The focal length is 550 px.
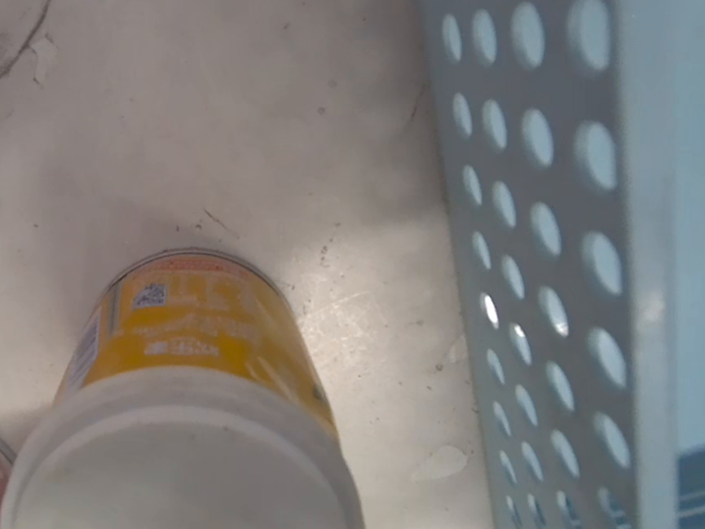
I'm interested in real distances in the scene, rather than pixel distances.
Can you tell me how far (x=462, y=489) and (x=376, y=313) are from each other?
67mm

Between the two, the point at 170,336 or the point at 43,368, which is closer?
the point at 170,336

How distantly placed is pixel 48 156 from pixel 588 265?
12.0cm

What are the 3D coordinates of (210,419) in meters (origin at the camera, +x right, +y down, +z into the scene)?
(-0.022, 0.023, 0.083)

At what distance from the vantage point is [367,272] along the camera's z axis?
16.1cm

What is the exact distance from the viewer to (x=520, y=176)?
0.108 metres

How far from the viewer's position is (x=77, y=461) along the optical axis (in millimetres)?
80

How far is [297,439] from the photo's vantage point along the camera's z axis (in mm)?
90

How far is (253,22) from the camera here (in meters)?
0.134

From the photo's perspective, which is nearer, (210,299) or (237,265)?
(210,299)

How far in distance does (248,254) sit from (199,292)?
3.3cm

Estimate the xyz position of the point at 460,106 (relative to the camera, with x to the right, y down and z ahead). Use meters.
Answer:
(0.020, -0.031, 0.129)

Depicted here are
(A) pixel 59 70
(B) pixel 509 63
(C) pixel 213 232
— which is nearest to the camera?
(B) pixel 509 63

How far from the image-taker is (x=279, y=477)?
0.088 metres

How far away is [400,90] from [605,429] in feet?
0.274

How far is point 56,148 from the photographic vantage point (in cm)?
13.1

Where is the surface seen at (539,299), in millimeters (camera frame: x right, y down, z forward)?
(31, 6, 114)

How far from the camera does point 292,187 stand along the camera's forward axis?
5.86 inches

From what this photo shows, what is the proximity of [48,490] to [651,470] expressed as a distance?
0.289ft

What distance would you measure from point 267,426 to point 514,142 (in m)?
0.062

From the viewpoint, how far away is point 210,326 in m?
0.107

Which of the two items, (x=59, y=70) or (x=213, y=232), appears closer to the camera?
(x=59, y=70)

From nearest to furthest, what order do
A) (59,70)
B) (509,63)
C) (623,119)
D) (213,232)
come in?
(623,119) → (509,63) → (59,70) → (213,232)
